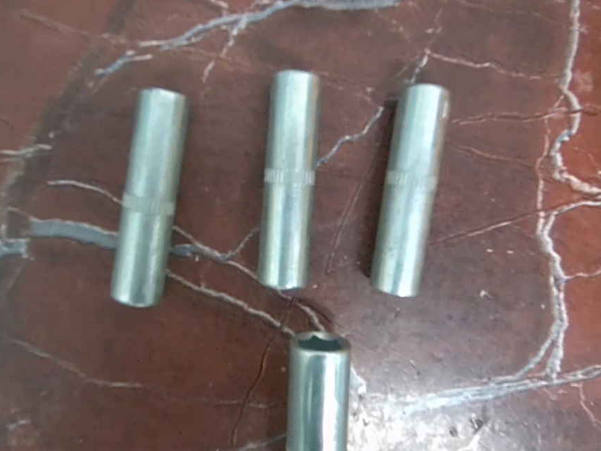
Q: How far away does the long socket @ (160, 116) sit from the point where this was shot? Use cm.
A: Around 10.2 centimetres
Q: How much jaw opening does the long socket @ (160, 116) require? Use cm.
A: Around 1.1 centimetres
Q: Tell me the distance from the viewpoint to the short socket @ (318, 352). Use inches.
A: Around 4.3 inches
